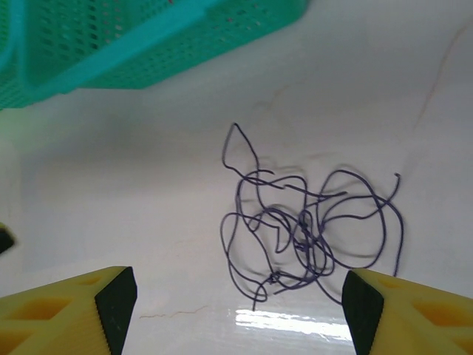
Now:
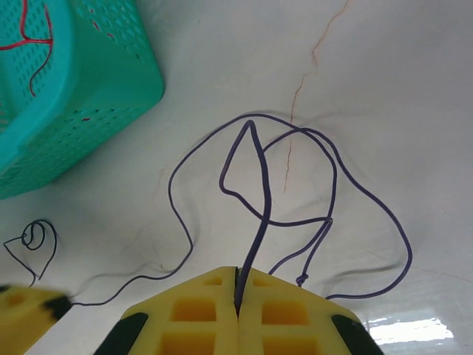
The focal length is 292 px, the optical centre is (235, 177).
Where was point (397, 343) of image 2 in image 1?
out of view
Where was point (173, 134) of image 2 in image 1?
[301, 56]
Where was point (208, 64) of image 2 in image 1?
out of view
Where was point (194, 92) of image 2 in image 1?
[337, 17]
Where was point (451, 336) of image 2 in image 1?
out of view
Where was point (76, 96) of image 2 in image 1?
out of view
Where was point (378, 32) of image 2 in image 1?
out of view
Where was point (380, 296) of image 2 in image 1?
out of view
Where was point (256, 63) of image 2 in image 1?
out of view
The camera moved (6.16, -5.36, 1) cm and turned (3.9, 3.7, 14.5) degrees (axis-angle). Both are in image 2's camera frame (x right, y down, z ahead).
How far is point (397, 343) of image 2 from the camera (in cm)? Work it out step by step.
Same point in image 1: out of view, so can't triangulate
Depth by eye ~ 15.7 cm
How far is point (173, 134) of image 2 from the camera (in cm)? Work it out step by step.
Same point in image 1: (301, 56)
Lens distortion: small
Corrected for the turn = (301, 56) rotated by (-3.9, -3.7, -14.5) degrees = (252, 70)
Shift in x = 252 - 173 = 79 px
Pixels from centre = 252 - 235 = 17 px
Depth = (focal length * move right - pixels from centre * move ahead) / shift = (292 * 6.16 - 17 * 1) / 79 = (1798.72 - 17) / 79 = 1781.72 / 79 = 22.6 cm
